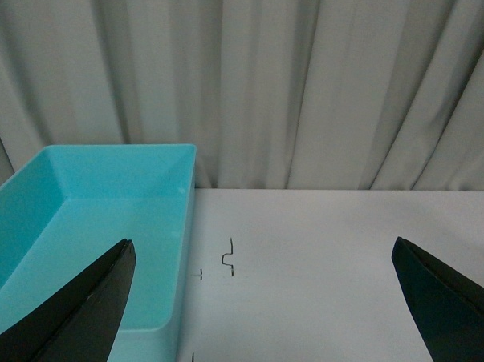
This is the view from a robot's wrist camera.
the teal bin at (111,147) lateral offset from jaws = 19.5 centimetres left.
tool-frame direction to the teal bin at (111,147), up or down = Down.
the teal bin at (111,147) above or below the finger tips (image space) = Above.
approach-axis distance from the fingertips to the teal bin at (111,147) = 37.8 centimetres.
